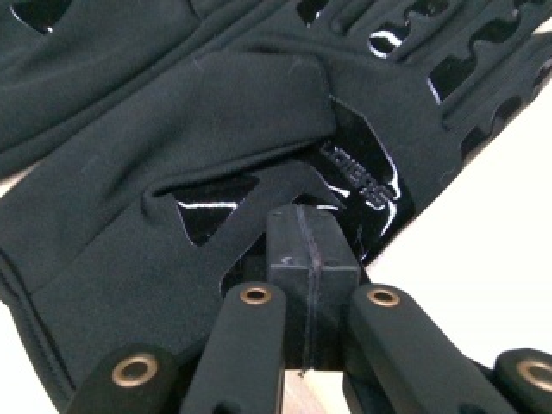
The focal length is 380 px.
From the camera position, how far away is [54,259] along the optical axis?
4.17 inches

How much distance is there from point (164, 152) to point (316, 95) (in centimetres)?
5.8

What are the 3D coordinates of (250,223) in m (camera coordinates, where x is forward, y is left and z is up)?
(0.106, 0.007, -0.005)

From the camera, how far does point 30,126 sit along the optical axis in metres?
0.143

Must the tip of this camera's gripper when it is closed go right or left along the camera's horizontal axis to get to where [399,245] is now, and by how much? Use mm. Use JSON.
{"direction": "right", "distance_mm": 36}

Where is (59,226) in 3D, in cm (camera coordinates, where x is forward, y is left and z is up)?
(11.0, 6.6, -0.6)

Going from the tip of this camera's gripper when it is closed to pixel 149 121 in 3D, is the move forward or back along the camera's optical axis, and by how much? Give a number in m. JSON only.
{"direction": "forward", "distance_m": 0.020}

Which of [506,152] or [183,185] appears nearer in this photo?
[183,185]

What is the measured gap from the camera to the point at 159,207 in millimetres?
107

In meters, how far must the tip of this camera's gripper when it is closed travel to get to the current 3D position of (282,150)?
0.024

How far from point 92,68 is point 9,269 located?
0.083 metres

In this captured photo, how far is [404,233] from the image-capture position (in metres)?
0.125

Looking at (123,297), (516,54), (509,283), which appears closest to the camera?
(123,297)

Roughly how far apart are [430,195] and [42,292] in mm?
123

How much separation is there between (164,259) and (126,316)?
0.057 ft

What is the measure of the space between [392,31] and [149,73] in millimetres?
96

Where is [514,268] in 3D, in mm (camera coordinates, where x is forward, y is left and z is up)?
(120, -75, -19)

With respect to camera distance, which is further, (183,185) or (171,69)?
(171,69)

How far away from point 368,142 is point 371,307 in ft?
0.259

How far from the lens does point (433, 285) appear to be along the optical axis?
120mm

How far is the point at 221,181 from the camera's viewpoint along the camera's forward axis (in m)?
0.113

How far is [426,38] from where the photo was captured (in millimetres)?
143

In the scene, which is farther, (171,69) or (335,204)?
(171,69)

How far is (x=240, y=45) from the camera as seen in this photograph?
0.145 meters

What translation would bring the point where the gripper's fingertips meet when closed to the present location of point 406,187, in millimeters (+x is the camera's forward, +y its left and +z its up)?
(16, -40, 13)

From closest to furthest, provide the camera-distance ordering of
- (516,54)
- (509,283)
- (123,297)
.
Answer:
(123,297) < (509,283) < (516,54)

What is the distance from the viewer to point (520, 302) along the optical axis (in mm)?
117
